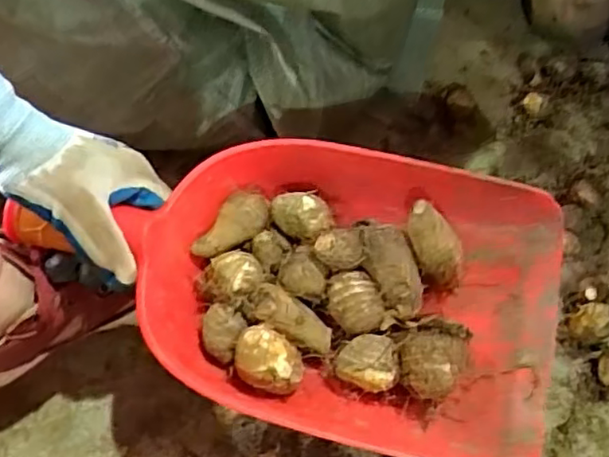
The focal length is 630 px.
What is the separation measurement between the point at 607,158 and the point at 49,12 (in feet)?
1.459

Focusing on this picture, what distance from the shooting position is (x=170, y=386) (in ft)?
1.551

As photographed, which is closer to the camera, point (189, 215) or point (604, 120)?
point (189, 215)

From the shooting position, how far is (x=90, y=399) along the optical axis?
1.542ft

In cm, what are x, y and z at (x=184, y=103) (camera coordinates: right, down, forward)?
(-9.4, -9.8, 49.5)

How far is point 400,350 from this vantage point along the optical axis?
1.194 ft

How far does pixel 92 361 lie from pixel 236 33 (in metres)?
0.282

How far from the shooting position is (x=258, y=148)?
40.8 cm

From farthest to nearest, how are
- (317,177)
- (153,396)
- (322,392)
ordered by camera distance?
1. (153,396)
2. (317,177)
3. (322,392)

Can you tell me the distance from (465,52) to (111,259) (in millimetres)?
380

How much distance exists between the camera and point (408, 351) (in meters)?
0.355

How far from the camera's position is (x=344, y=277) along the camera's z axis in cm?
38.2

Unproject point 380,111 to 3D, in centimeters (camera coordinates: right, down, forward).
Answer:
(6.7, -10.2, 54.9)

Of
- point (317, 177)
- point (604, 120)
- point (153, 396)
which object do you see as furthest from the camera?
point (604, 120)

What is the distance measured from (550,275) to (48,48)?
14.53 inches

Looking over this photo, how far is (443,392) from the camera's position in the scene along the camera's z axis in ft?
1.150

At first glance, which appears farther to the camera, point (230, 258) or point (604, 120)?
point (604, 120)

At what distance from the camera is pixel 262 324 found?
37.5cm

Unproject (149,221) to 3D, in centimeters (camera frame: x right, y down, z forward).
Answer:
(-9.6, -0.4, 38.8)

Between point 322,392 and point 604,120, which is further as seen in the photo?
point 604,120

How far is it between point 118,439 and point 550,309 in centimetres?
31.7

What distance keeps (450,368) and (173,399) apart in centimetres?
22.1

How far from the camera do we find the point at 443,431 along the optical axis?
1.169ft
